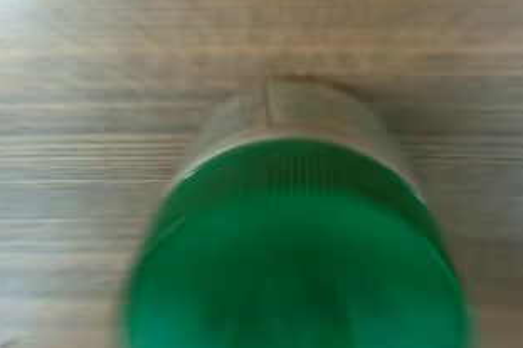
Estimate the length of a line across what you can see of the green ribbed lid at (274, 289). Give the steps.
True size ≈ 5.5 cm
Endpoints: (128, 289), (459, 289)
Size in pixels = 459 − 128 = 331 px
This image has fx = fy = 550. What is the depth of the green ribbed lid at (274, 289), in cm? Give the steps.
Depth = focal length × true size ÷ size in pixels = 550 × 5.5 ÷ 331 = 9.1 cm
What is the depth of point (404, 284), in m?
0.086
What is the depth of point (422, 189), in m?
0.172
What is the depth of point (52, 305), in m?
0.198
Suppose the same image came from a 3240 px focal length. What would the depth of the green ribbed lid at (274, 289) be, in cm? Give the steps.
Depth = focal length × true size ÷ size in pixels = 3240 × 5.5 ÷ 331 = 53.8 cm
